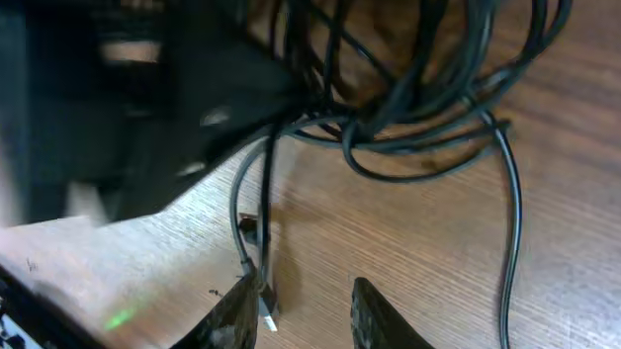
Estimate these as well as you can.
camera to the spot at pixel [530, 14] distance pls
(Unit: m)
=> 0.118
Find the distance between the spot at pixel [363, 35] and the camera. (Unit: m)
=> 0.146
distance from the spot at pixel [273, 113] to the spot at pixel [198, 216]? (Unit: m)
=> 0.123
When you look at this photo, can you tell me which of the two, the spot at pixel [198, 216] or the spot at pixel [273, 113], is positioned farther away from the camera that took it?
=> spot at pixel [198, 216]
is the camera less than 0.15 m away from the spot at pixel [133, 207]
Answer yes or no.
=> Yes.
